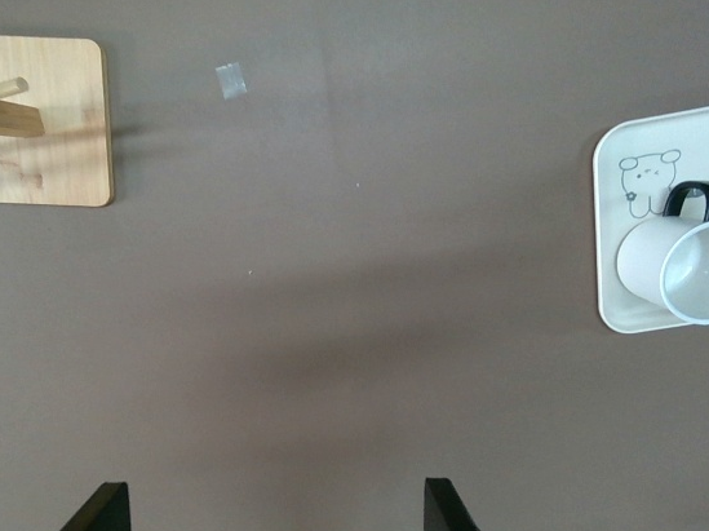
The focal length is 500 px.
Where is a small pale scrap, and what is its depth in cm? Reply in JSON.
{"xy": [231, 78], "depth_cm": 49.1}
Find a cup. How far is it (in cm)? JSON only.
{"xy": [670, 252], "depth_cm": 43.7}
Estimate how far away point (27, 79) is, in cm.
48.9
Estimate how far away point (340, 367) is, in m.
0.56
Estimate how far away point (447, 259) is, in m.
0.53
